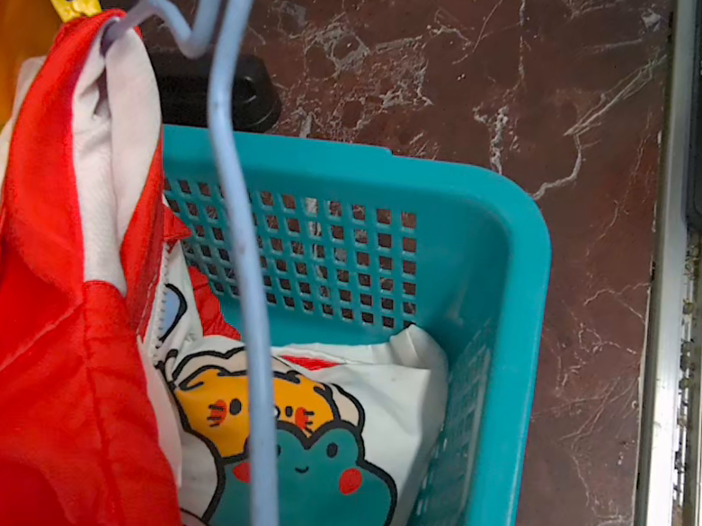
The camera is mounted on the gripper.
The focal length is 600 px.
### Is the spot at [518, 304] set back farther from the camera than the spot at [676, 511]? (yes/no)
No.

### In this image, which is closer: the spot at [324, 224] or the spot at [511, 157]?
spot at [324, 224]

### What is the distance between the camera and the spot at [595, 143] in inches?
14.4

### Estimate the camera's range to the spot at [609, 486]. (Unit: inches)
11.1

### Where along the depth axis is the spot at [678, 504], counting from the camera in inches?
11.0

